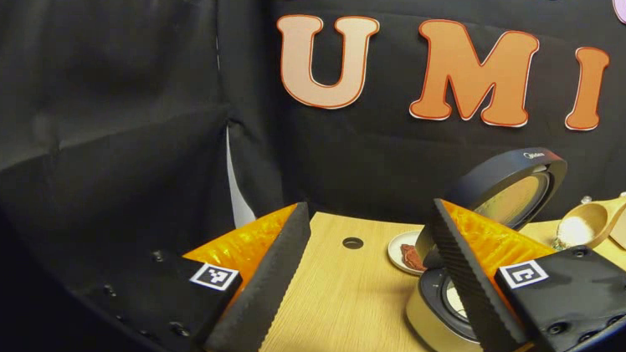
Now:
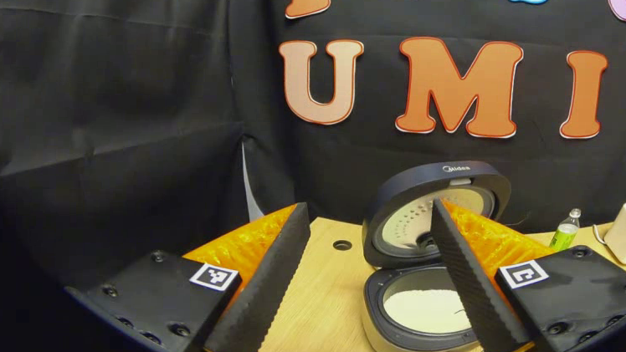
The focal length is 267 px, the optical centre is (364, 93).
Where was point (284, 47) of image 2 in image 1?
[283, 21]
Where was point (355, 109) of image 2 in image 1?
[364, 93]
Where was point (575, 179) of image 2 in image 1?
[575, 169]
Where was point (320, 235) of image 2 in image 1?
[324, 232]
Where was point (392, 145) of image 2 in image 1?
[402, 132]
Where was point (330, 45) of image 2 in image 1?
[341, 21]
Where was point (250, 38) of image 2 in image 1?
[242, 11]
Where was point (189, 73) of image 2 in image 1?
[173, 48]
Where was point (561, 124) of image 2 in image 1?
[566, 115]
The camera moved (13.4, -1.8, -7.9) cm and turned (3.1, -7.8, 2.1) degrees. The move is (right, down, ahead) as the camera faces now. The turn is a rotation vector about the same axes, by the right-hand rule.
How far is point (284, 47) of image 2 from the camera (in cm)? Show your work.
Same point in image 1: (283, 21)
Lens distortion: too large to triangulate
Depth ≈ 92.5 cm
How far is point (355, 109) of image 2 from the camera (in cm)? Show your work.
Same point in image 1: (364, 93)
Lens distortion: small
Corrected for the turn = (364, 93) rotated by (-3.1, 7.8, -2.1) degrees = (401, 107)
Shift in x = 401 - 355 = 46 px
Pixels from centre = 401 - 364 = 37 px
Depth = (focal length × move right - pixels from centre × move ahead) / shift = (267 × 13.4 - 37 × (-7.9)) / 46 = (3577.8 - (-292.3)) / 46 = 3870.1 / 46 = 84.1 cm
